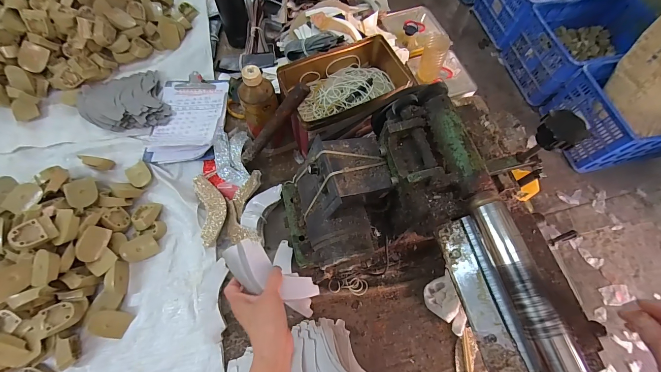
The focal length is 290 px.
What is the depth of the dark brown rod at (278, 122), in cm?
51.4
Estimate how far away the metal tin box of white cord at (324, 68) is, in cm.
56.4
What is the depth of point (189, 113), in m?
0.60
